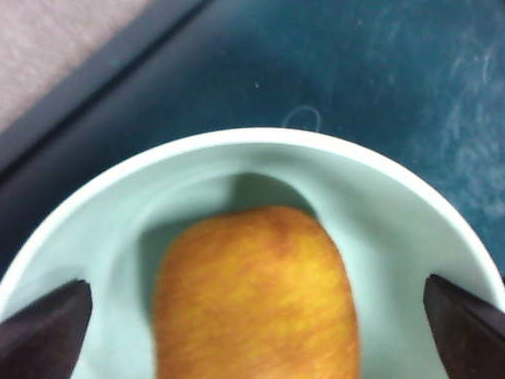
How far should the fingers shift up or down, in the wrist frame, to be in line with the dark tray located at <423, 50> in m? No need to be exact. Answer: Up 0.06 metres.
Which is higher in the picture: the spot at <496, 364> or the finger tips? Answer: The finger tips.
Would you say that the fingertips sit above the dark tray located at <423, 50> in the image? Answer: No.
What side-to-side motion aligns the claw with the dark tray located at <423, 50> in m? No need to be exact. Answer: Right 0.06 metres.
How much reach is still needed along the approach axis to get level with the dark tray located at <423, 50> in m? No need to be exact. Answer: Approx. 0.06 metres.
